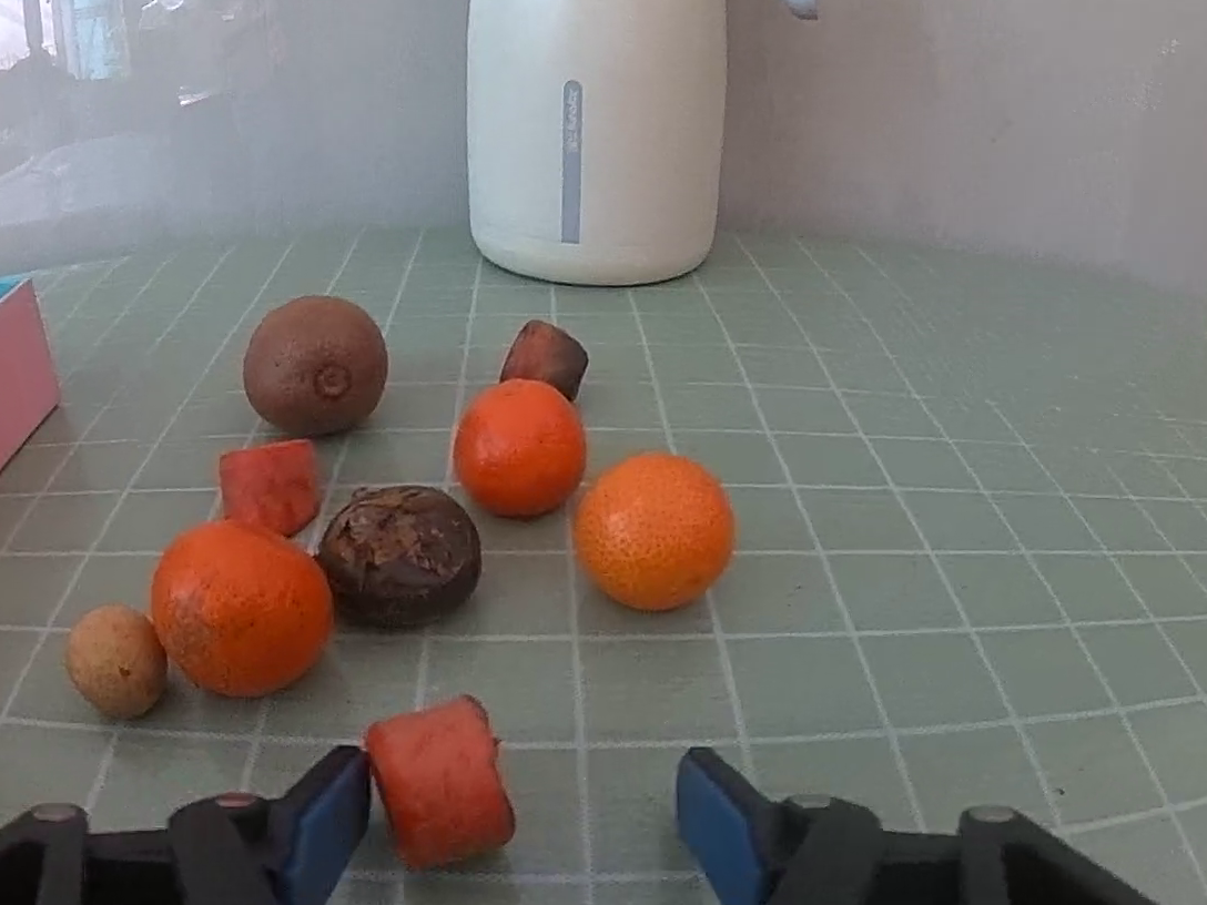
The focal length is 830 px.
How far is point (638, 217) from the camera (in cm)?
35.2
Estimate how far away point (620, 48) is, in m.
0.303
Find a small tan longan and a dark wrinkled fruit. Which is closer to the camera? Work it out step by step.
Small tan longan: pixel (115, 659), depth ≈ 16.7 cm
Dark wrinkled fruit: pixel (398, 553), depth ≈ 19.3 cm
Depths: 16.7 < 19.3
Closer: small tan longan
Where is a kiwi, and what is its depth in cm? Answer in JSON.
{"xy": [314, 362], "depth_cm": 24.5}
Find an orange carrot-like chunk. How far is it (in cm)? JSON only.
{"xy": [440, 782], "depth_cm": 13.8}
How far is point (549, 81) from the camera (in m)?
0.315
